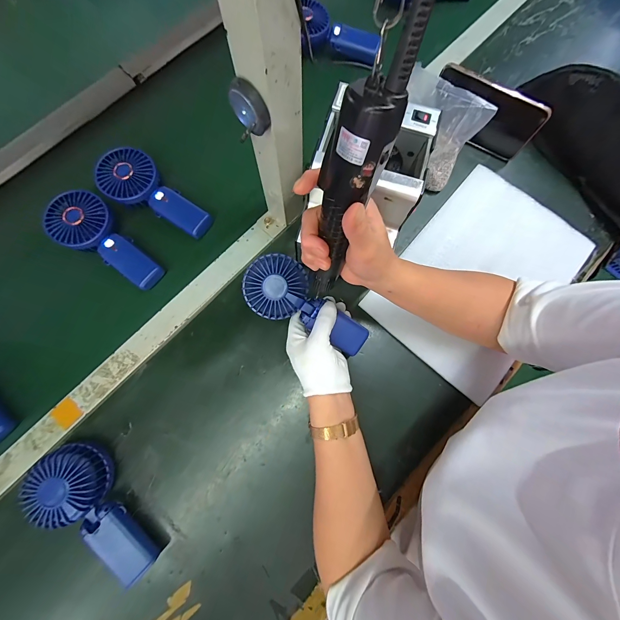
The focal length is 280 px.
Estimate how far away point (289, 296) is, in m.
0.355
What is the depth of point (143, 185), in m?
0.416
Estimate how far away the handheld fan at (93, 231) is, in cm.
42.0
